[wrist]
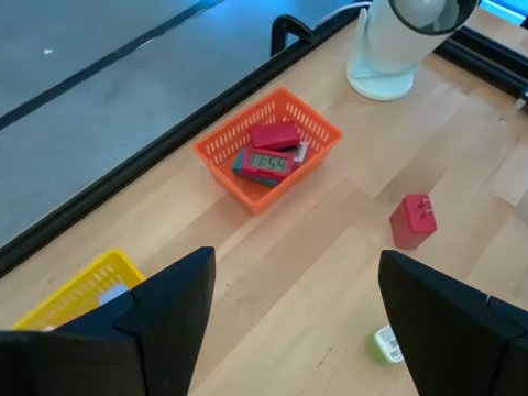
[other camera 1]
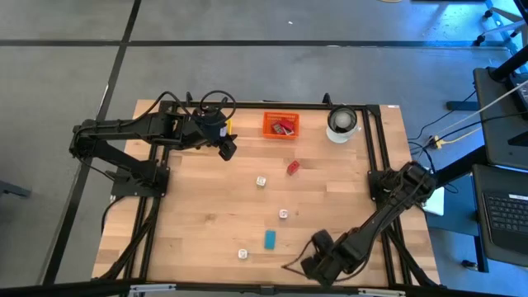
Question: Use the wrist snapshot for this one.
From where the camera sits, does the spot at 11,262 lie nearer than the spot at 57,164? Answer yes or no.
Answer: Yes.

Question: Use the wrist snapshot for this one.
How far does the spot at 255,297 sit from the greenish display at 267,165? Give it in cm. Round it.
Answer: 16

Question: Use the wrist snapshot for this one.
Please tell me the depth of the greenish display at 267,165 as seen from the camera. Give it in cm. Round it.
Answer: 44

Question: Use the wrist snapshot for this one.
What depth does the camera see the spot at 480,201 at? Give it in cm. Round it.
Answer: 47

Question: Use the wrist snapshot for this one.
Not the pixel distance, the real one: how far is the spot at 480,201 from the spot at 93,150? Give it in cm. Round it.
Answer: 150

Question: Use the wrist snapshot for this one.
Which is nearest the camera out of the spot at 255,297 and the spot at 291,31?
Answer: spot at 255,297

